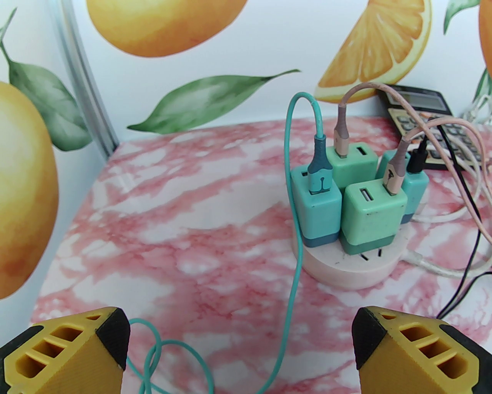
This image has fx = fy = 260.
The calculator's position minus the fingertip position, in camera axes x right, y forward, z up, units of metres: what is it?
(0.324, 0.225, 0.204)

Compute the offset of the white power strip from the fingertips (where they meet when closed) in the camera frame, x right, y forward, z up, in metres.
(0.067, 0.077, 0.001)

